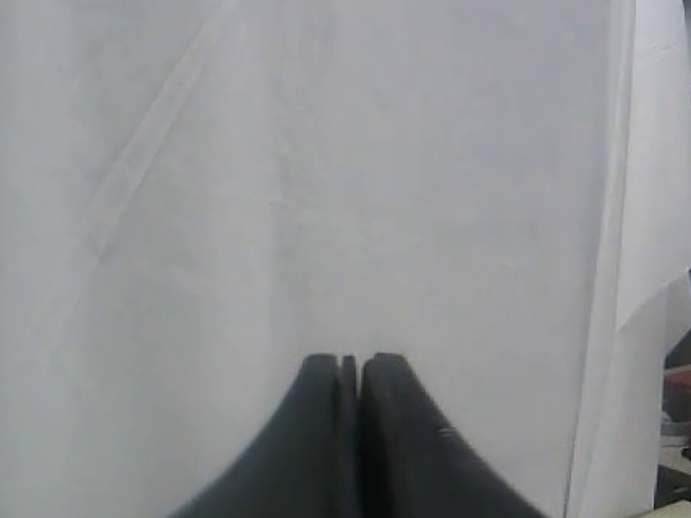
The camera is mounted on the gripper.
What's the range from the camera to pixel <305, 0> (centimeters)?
Approximately 72.7 centimeters.
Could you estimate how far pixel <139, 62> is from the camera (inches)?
26.0 inches, roughly.
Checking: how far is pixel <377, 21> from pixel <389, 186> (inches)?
Best guess: 6.4 inches.
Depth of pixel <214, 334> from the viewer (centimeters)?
73.7 centimeters.
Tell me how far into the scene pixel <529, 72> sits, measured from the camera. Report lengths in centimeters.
Roughly 88.4 centimeters.
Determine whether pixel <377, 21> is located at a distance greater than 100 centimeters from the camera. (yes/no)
no
